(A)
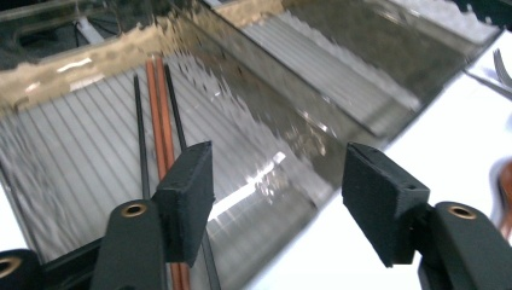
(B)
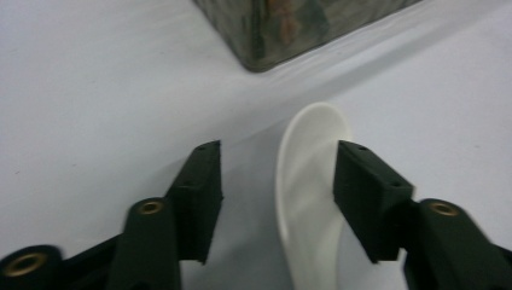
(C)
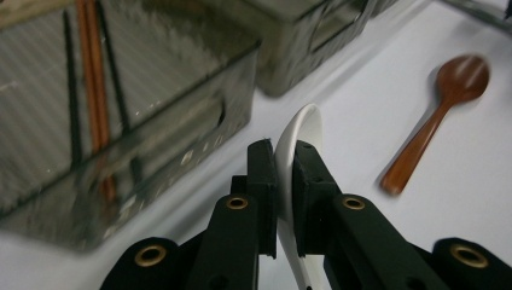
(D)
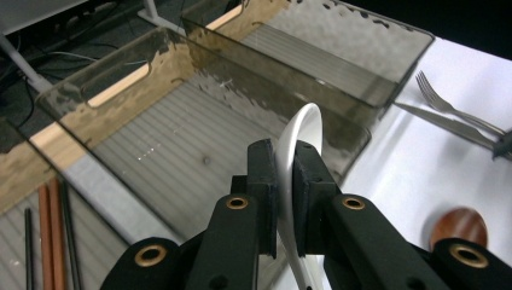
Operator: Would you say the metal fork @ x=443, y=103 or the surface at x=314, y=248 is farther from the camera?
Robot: Measured from the camera, the farther of the metal fork @ x=443, y=103 and the surface at x=314, y=248 is the metal fork @ x=443, y=103.
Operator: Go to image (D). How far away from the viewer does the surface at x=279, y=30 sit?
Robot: The surface at x=279, y=30 sits 422 millimeters from the camera.
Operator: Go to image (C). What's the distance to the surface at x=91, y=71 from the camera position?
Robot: The estimated depth of the surface at x=91, y=71 from the camera is 229 millimeters.
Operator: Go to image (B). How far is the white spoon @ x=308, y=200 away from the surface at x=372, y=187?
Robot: The estimated distance from the surface at x=372, y=187 to the white spoon @ x=308, y=200 is 28 millimeters.
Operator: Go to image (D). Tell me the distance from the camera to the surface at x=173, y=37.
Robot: The range from the camera to the surface at x=173, y=37 is 307 millimeters.
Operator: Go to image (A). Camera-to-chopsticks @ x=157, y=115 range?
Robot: From where the picture was taken, the chopsticks @ x=157, y=115 are about 247 millimeters away.
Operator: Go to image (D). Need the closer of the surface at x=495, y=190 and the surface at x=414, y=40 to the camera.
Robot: Of the surface at x=495, y=190 and the surface at x=414, y=40, nearest the camera position is the surface at x=495, y=190.
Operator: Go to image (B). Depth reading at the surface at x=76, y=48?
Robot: The z-distance from the camera to the surface at x=76, y=48 is 146 millimeters.
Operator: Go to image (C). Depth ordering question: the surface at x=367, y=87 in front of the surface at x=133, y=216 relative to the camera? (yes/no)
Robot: No.
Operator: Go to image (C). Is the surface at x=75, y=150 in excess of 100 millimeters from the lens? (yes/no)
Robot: Yes.
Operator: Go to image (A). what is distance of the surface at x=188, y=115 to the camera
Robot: As far as I can tell, the surface at x=188, y=115 is 256 millimeters from the camera.
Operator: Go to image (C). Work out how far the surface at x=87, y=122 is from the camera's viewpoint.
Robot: The distance from the camera to the surface at x=87, y=122 is 204 millimeters.
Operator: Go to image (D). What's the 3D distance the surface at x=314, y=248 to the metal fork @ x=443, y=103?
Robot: The actual distance between the surface at x=314, y=248 and the metal fork @ x=443, y=103 is close to 340 millimeters.
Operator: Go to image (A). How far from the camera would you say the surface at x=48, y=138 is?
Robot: The distance from the camera to the surface at x=48, y=138 is 224 millimeters.
